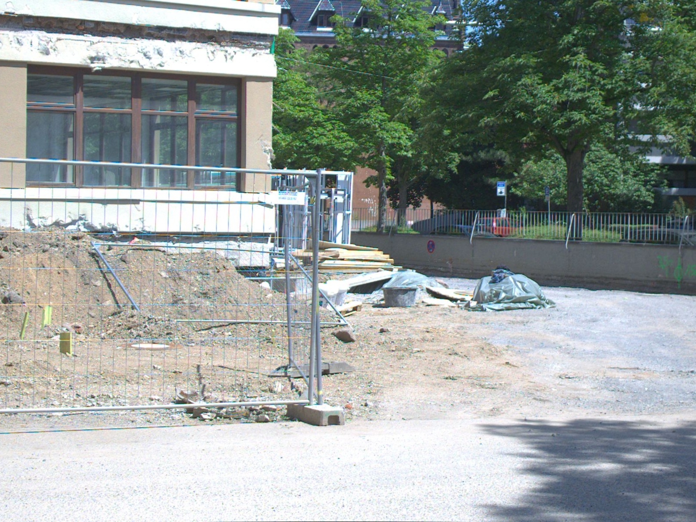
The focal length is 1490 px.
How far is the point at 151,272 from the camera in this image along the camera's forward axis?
20.8m

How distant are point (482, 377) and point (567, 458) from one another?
16.7ft

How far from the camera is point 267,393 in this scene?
44.9 feet

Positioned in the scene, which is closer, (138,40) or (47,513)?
(47,513)

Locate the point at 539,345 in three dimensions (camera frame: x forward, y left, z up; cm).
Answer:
(2061, -264, -115)

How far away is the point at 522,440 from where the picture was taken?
1122 centimetres

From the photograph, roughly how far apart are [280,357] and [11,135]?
601 inches

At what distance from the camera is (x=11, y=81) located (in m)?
30.3

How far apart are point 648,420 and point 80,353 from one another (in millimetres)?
6594

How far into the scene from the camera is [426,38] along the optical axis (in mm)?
52451

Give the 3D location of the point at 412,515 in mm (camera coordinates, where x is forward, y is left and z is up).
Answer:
(8297, -360, -1403)

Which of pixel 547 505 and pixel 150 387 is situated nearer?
pixel 547 505

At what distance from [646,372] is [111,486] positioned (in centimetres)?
973

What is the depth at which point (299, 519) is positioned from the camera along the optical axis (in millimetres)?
8097

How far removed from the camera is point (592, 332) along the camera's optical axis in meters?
22.5

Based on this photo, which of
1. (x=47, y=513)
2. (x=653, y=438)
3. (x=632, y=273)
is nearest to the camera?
(x=47, y=513)

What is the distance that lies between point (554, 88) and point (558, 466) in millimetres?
32006

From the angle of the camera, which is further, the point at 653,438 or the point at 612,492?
the point at 653,438

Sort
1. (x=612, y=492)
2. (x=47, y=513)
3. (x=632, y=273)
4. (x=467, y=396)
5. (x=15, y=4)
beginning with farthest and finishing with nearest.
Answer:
(x=632, y=273), (x=15, y=4), (x=467, y=396), (x=612, y=492), (x=47, y=513)

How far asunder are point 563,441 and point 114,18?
873 inches

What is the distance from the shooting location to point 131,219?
31.8 m

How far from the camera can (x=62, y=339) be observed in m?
17.8

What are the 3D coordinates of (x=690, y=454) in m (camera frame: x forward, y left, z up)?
(10.63, -2.43, -1.37)
